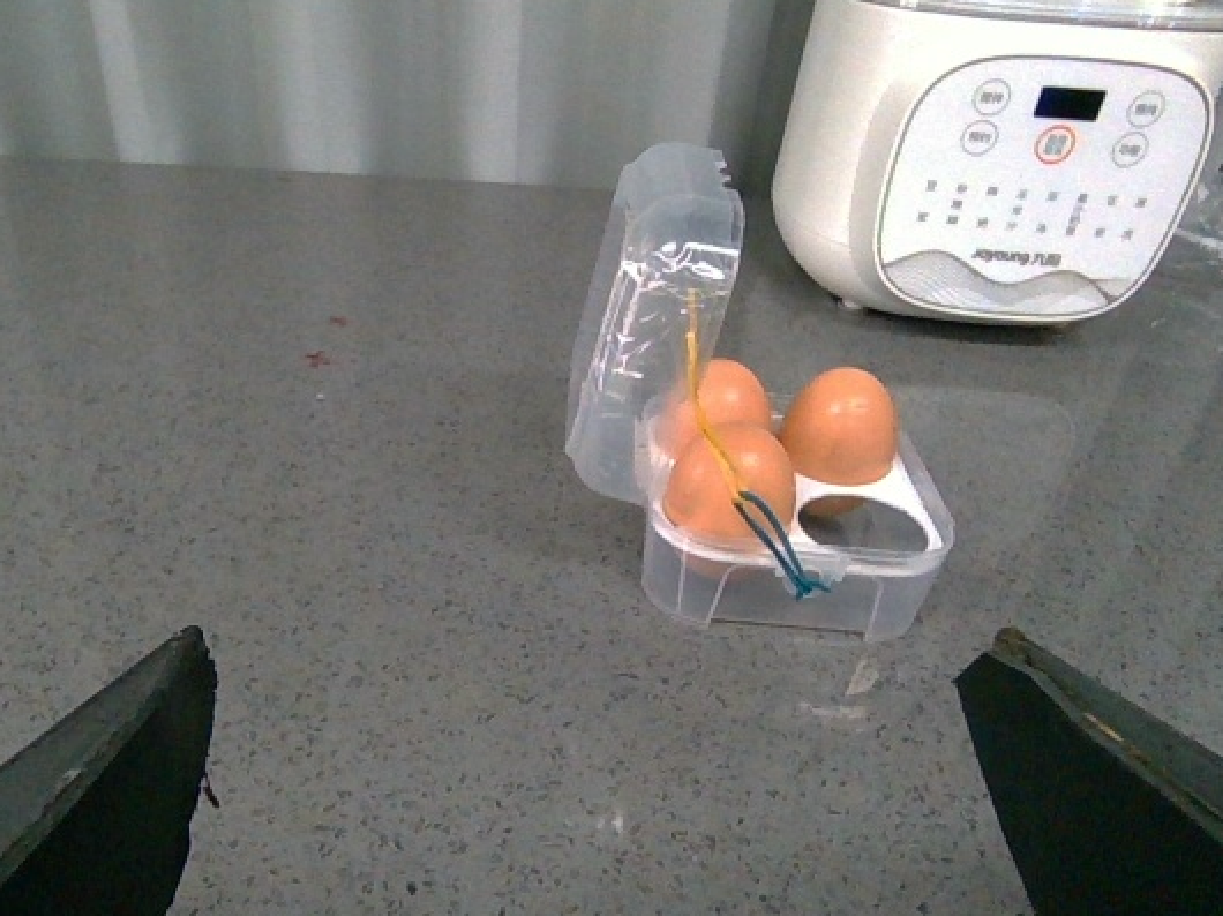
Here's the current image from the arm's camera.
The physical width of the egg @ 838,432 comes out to 41 mm.
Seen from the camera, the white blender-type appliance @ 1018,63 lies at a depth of 445 mm.
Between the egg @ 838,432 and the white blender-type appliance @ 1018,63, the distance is 255 mm.
